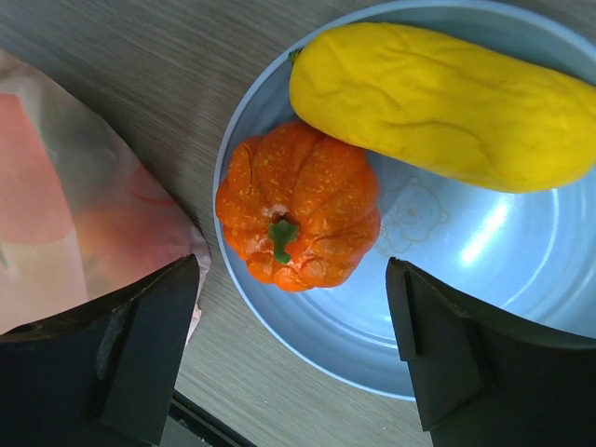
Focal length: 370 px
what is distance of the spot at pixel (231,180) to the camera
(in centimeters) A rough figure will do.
16 cm, roughly.
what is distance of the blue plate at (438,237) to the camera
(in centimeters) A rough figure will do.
19 cm, roughly.
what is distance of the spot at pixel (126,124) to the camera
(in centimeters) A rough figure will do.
23 cm, roughly.
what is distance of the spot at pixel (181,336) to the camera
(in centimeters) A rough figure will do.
13 cm, roughly.
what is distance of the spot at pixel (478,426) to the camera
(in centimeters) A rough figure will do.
8 cm, roughly.
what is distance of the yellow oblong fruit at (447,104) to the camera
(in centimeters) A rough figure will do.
13 cm, roughly.
